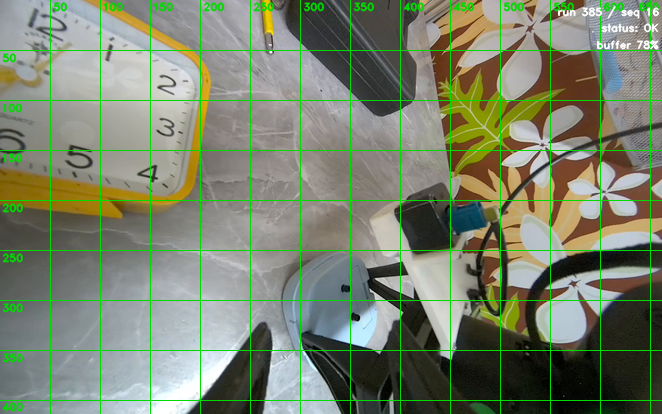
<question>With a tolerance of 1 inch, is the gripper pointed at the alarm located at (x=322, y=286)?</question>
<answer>no</answer>
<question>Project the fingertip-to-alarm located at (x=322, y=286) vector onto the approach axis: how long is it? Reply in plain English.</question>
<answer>The alarm located at (x=322, y=286): 3.6 inches.</answer>
